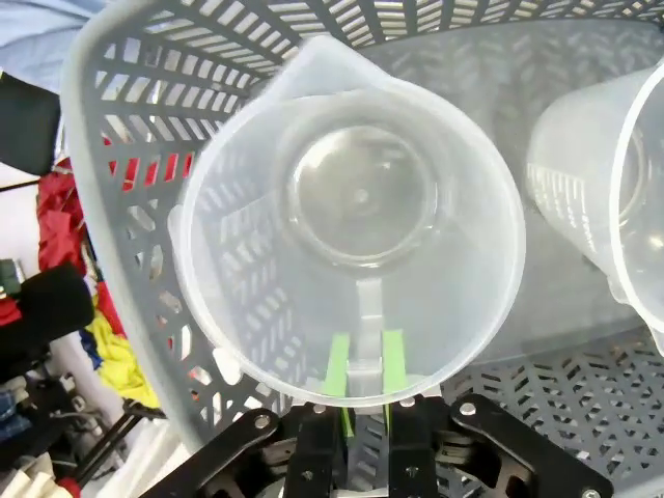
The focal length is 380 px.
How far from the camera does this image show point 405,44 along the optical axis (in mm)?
179

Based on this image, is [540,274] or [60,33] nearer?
[540,274]

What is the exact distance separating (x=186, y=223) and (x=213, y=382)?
78mm

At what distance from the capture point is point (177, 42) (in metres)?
0.120

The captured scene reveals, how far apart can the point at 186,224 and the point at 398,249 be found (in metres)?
0.119

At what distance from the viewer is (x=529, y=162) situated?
0.179m

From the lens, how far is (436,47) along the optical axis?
176mm

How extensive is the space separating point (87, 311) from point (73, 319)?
0.225ft

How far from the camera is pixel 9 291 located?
0.644 metres

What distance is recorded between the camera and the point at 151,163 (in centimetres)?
13.4

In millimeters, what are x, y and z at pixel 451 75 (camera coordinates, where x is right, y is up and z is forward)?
(63, 96, 180)

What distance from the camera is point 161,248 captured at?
0.438ft

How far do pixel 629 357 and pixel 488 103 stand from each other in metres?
0.179

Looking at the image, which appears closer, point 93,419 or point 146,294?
point 146,294

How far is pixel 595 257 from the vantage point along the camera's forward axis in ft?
0.375

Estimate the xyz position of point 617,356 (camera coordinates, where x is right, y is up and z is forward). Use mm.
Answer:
(179, -64, 185)

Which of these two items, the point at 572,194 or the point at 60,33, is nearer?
the point at 572,194
